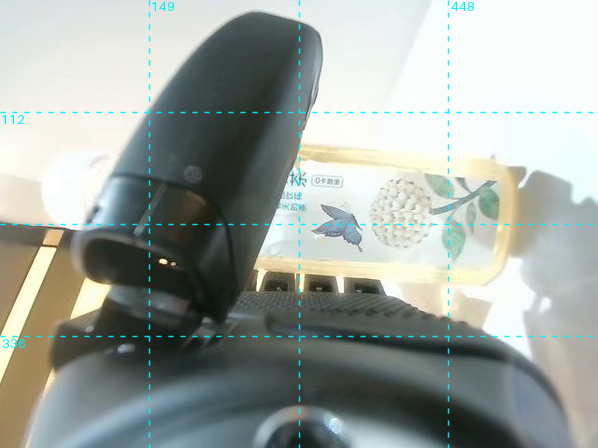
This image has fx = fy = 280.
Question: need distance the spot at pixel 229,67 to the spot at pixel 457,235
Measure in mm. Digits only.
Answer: 102

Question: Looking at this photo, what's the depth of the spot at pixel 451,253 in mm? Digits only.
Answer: 110

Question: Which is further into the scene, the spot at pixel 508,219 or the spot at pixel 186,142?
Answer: spot at pixel 508,219

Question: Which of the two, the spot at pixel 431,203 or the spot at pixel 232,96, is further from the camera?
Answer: spot at pixel 431,203

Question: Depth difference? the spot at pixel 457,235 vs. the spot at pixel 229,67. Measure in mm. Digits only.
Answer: 45

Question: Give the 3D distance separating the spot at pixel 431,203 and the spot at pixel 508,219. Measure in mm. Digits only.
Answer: 31

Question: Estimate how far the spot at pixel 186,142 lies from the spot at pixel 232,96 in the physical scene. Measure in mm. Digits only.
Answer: 15

